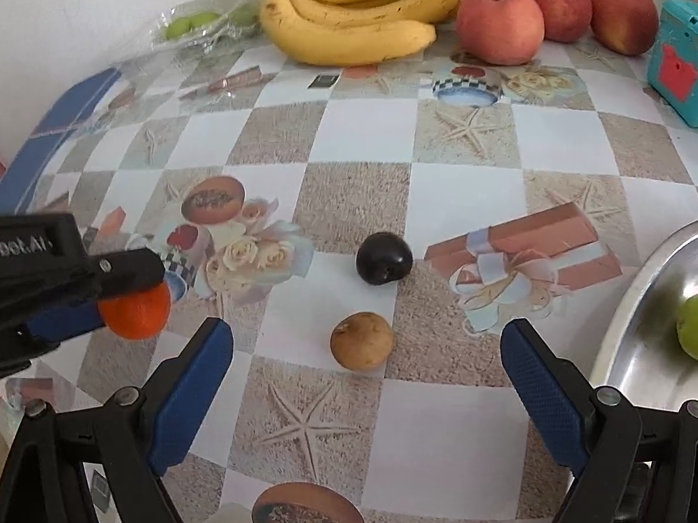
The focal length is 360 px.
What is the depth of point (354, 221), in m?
0.197
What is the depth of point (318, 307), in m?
0.174
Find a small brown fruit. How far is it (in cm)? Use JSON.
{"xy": [363, 339], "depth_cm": 13.9}
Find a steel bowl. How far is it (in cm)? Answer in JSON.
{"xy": [642, 358], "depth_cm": 12.1}
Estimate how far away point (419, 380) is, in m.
0.146
